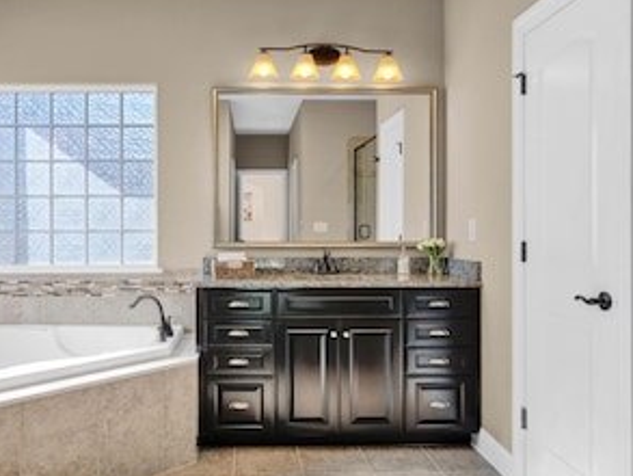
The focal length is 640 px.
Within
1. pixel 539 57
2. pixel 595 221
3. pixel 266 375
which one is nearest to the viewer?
pixel 595 221

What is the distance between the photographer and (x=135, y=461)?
2.88m

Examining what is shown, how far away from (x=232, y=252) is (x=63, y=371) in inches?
55.9

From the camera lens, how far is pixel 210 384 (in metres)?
3.40

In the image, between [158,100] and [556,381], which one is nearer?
[556,381]

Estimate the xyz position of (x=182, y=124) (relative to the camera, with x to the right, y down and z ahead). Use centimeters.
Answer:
(-83, -70, 387)

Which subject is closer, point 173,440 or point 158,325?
point 173,440

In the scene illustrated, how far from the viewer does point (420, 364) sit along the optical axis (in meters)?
3.51

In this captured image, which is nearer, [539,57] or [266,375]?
[539,57]

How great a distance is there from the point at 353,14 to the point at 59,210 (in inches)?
86.5

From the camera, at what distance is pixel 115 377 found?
110 inches

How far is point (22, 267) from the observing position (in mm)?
3789

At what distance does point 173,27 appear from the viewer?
383 centimetres

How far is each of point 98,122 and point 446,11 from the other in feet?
7.35

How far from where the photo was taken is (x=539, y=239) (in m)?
2.78

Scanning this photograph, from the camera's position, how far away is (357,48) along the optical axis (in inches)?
156

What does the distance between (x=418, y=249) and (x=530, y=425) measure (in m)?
1.36

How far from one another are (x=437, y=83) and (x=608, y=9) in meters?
1.85

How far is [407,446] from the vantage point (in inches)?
139

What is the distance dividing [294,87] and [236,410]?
6.33ft

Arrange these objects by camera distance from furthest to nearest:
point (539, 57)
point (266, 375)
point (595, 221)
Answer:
point (266, 375) > point (539, 57) > point (595, 221)

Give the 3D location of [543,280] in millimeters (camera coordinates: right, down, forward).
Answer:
(920, 172, 2750)

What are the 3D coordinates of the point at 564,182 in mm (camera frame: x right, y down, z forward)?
(933, -212, 2547)
